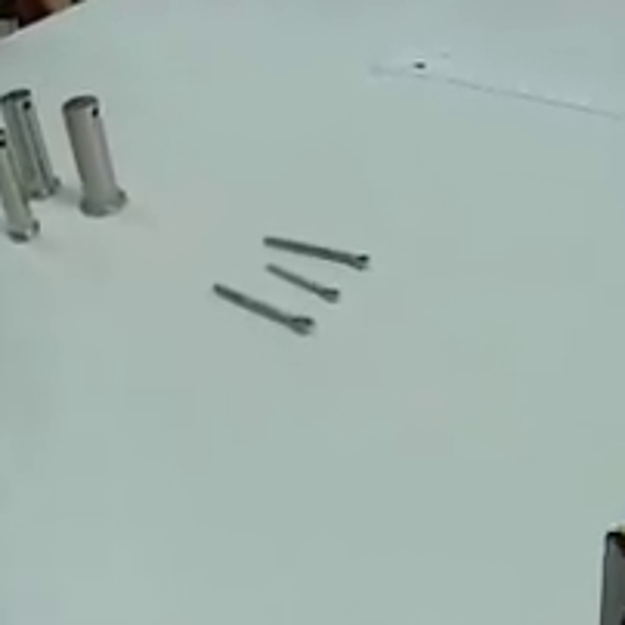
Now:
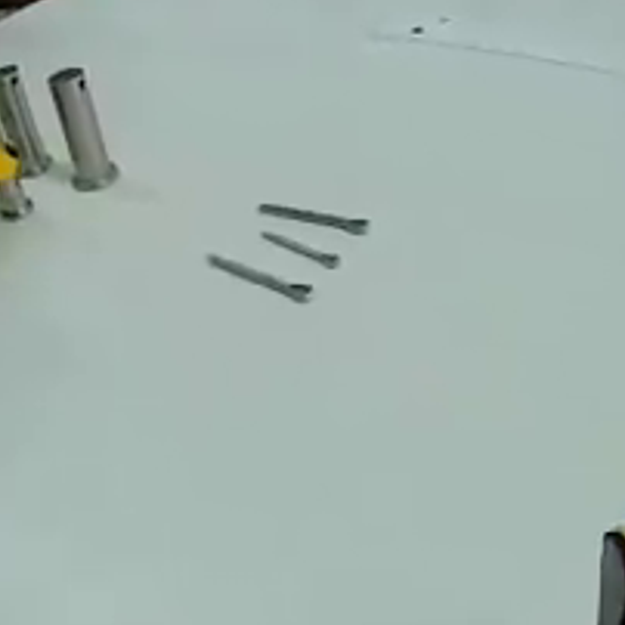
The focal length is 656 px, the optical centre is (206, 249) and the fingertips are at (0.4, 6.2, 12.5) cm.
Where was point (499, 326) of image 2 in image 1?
[495, 361]
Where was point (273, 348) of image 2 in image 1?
[275, 379]
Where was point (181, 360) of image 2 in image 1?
[186, 387]
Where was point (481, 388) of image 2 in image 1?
[476, 420]
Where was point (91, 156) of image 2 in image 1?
[100, 181]
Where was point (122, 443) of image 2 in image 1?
[127, 466]
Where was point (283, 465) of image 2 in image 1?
[284, 491]
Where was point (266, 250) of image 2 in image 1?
[270, 282]
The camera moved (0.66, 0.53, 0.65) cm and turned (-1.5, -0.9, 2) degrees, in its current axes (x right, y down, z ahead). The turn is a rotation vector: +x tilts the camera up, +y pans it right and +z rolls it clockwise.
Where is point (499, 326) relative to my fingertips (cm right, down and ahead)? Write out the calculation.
Same point in image 1: (495, 361)
Lens distortion: too large to triangulate
Depth by eye ≈ 22.6 cm
Right of the camera ≈ 10.9 cm
Down from the camera ≈ 2.9 cm
Offset = (right, down, depth) − fingertips = (10.9, 2.9, 22.6) − (0.4, 6.2, 12.5) = (10.5, -3.3, 10.1) cm
Would closing now pinch that exact spot? no
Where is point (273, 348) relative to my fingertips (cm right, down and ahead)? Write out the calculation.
Same point in image 1: (275, 379)
Lens distortion: small
Corrected for the turn = (275, 379) rotated by (1.5, 0.9, -2) degrees = (289, 359)
Shift in x = 289 − 273 = 16 px
Pixels from centre = 289 − 206 = 83 px
Depth = (focal length × move right − pixels from centre × move ahead) ÷ shift = (656 × 0.66 − 83 × 0.65) ÷ 16 = (432.96 − 53.95) ÷ 16 = 379.01 ÷ 16 = 23.7 cm
Right of the camera = (x − centre x) × depth ÷ focal length = (273 − 206) × 23.7 ÷ 656 = 2.4 cm
Down from the camera = (y − centre y) × depth ÷ focal length = (348 − 249) × 23.7 ÷ 656 = 3.6 cm
Offset = (right, down, depth) − fingertips = (2.4, 3.6, 23.7) − (0.4, 6.2, 12.5) = (2.0, -2.6, 11.2) cm
Would closing now pinch that exact spot? no
